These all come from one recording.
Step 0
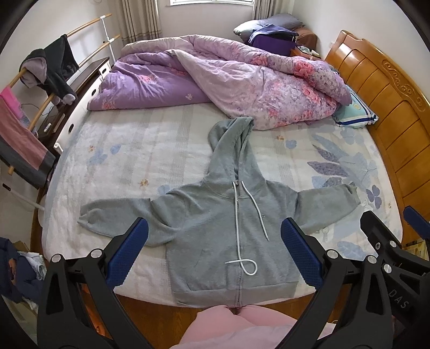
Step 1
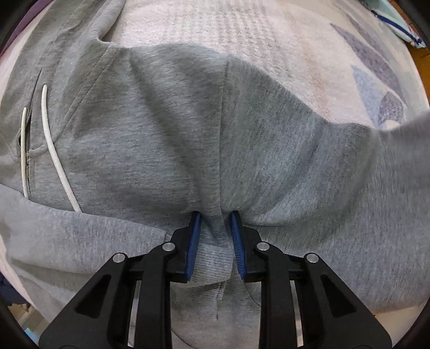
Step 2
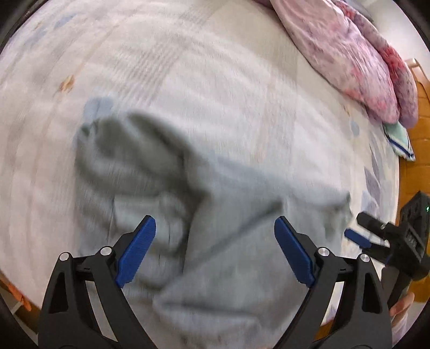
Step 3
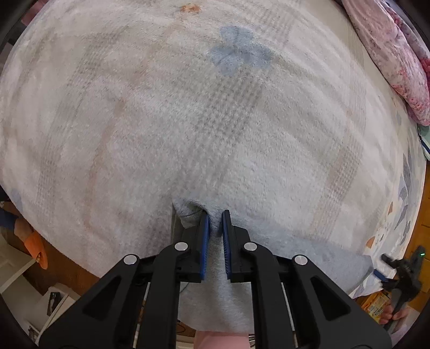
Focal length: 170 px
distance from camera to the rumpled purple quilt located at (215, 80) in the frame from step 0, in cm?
About 71.9 cm

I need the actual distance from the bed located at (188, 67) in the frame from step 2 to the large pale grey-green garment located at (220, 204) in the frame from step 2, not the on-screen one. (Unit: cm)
About 19.3 cm

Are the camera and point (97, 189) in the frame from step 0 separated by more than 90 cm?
No

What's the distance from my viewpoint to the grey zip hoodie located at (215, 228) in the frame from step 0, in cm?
About 52.7 cm

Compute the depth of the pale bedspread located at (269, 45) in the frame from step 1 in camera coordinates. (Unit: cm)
About 9.7 cm

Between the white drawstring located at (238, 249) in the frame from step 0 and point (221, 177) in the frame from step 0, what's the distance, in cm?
About 25.8 cm

